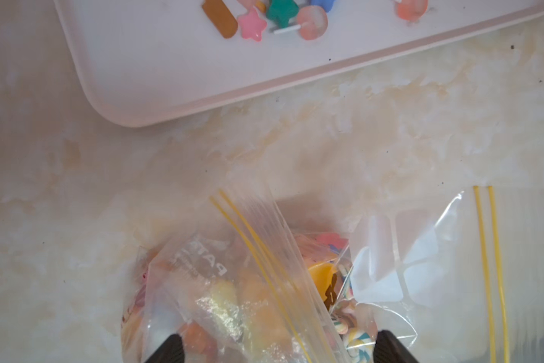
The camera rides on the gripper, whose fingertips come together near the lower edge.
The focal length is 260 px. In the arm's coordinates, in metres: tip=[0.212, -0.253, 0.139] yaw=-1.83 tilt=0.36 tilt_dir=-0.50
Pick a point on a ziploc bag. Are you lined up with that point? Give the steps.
Ziploc bag: pixel (454, 279)
Spot straight below the gripper: (262, 243)
Offset right in the picture ≈ 0.177 m
Offset up in the picture ≈ -0.037 m
Picture right, in the arm's axes = (cos(yaw), sin(yaw)) = (cos(-1.83), sin(-1.83)) = (-0.256, -0.967)
Picture up, in the arm's axes = (-sin(yaw), cos(yaw)) = (0.967, -0.256)
Move = offset right × picture right + offset up × picture up = 0.177 × (-0.256, -0.967) + (-0.037) × (0.967, -0.256) = (-0.081, -0.162) m
New position = tip + move = (0.212, -0.253) + (-0.081, -0.162) = (0.131, -0.415) m
Length of the move = √((-0.081)² + (-0.162)²) = 0.181 m
Lined up (within 0.02 m)? 0.181 ≥ 0.02, so no
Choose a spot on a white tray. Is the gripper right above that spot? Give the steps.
White tray: pixel (159, 69)
Spot straight below the gripper: (262, 243)
Offset right in the picture ≈ -0.077 m
Offset up in the picture ≈ 0.132 m
Picture right, in the arm's axes = (cos(yaw), sin(yaw)) = (cos(-1.83), sin(-1.83)) = (-0.256, -0.967)
Picture up, in the arm's axes = (-sin(yaw), cos(yaw)) = (0.967, -0.256)
Move = offset right × picture right + offset up × picture up = -0.077 × (-0.256, -0.967) + 0.132 × (0.967, -0.256) = (0.147, 0.041) m
New position = tip + move = (0.212, -0.253) + (0.147, 0.041) = (0.359, -0.212) m
Length of the move = √(0.147² + 0.041²) = 0.153 m
Lined up (within 0.02 m)? 0.153 ≥ 0.02, so no
